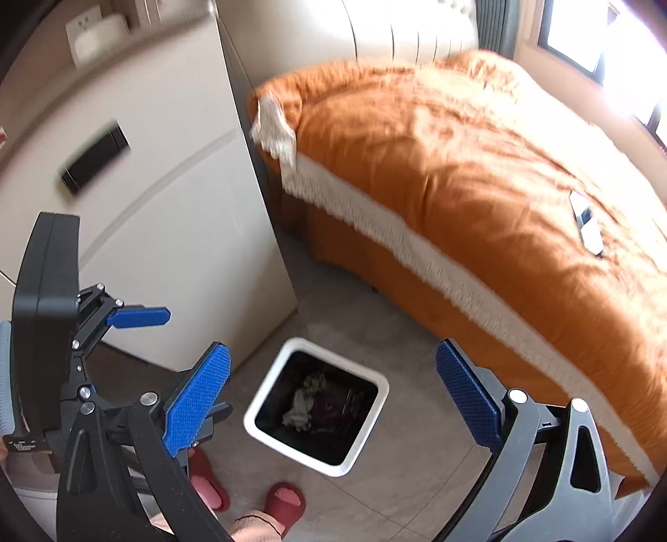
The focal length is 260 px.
<question>When you look at this photo, can you tell me which of the two, the point at (324, 242) or the point at (348, 116), is positioned farther away from the camera that took it?
(A) the point at (348, 116)
(B) the point at (324, 242)</question>
<answer>B</answer>
<question>What distance is the point at (299, 113) from the camera at?
(A) 22 cm
(B) 45 cm</question>
<answer>B</answer>
<question>distance from the point at (324, 242) to the point at (477, 279)?
(A) 41 cm
(B) 28 cm
(C) 19 cm
(D) 60 cm</question>
<answer>A</answer>
<question>Find the distance between the point at (319, 385) and the camera.
(A) 61 cm
(B) 39 cm</question>
<answer>A</answer>
